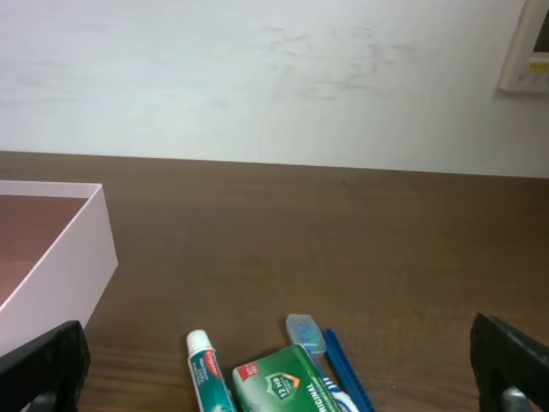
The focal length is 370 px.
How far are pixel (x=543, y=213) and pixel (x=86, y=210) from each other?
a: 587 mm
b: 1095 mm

a

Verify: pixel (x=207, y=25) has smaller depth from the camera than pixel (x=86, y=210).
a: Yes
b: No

b

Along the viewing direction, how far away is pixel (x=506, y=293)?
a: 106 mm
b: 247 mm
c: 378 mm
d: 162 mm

c

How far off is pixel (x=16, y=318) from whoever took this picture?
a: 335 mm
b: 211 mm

b

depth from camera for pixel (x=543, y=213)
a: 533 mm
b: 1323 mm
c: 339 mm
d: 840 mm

a

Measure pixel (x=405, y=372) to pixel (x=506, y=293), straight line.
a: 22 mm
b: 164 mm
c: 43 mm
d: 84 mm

b

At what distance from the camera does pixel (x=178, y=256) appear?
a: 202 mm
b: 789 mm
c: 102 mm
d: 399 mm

d

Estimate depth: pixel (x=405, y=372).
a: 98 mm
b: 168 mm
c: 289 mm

c

